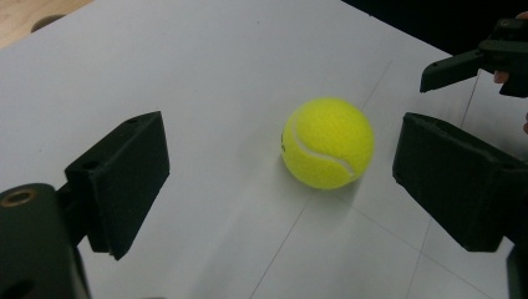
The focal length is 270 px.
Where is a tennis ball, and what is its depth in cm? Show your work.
Location: (326, 133)
Opposite edges: (286, 123), (368, 163)
Apparent size = √((368 − 286)² + (163 − 123)²) = 91 px
Actual size ≈ 6.2 cm
Depth = focal length × actual size / apparent size = 270 × 6.2 / 91 = 18.4 cm
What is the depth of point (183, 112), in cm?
23.6
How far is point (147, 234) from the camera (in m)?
0.184
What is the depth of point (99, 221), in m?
0.068
